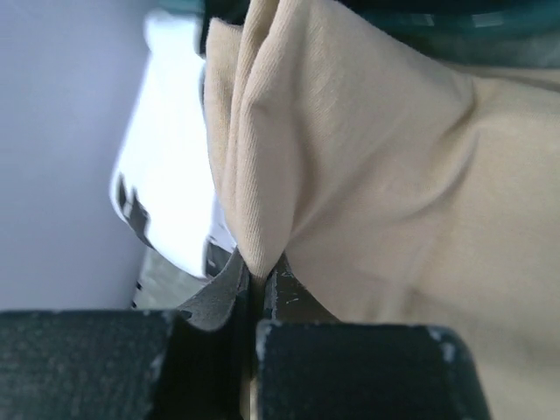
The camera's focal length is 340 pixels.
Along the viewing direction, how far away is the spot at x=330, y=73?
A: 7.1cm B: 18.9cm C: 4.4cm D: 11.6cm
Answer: D
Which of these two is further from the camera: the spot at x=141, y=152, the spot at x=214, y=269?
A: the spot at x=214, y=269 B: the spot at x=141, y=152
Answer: B
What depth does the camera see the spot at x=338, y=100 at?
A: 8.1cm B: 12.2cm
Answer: B
